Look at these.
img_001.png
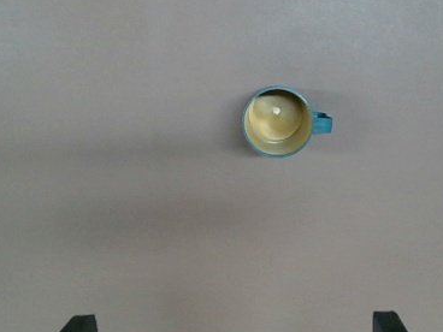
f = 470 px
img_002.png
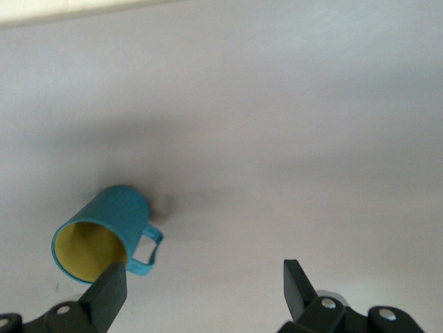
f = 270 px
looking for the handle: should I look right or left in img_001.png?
Right
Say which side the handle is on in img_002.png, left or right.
Left
